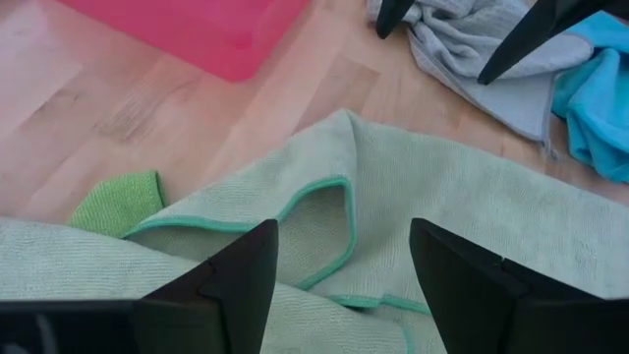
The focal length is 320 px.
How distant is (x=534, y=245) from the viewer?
0.891ft

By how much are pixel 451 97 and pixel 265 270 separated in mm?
304

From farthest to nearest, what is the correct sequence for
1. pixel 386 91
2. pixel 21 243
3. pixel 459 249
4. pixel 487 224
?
pixel 386 91 > pixel 487 224 > pixel 21 243 > pixel 459 249

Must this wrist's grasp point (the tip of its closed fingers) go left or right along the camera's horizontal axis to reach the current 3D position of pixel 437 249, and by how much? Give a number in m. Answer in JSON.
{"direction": "right", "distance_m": 0.023}

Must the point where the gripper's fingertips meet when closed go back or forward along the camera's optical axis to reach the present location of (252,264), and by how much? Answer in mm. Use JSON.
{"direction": "back", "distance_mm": 34}

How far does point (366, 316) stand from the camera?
0.215 metres

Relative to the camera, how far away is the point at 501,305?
62 mm

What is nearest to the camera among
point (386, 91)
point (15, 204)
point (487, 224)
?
point (15, 204)

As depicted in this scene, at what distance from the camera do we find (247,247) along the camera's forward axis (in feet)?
0.268

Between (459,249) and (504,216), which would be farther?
(504,216)

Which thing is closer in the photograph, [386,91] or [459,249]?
[459,249]

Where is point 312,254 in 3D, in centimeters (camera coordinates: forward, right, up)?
(23.9, -0.4, -5.6)

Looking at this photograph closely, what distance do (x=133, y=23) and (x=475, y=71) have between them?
1.078ft

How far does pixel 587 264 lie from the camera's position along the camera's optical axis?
27.3cm

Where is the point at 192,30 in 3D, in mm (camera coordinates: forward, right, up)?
(248, -98, 117)

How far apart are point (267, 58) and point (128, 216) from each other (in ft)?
0.621

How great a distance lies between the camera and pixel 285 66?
1.013 feet

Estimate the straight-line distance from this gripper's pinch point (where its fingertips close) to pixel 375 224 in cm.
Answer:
15.2

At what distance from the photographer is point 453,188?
0.279 metres

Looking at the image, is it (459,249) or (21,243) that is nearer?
(459,249)

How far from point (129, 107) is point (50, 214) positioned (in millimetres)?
100

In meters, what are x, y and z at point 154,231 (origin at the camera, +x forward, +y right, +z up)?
(0.216, -0.111, -0.035)

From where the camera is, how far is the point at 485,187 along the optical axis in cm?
28.5

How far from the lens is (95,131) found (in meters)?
0.251

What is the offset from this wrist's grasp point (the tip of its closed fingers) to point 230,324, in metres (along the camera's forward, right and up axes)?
(-0.047, -0.027, -0.010)

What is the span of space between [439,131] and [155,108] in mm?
259

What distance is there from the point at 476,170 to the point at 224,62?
0.793 feet
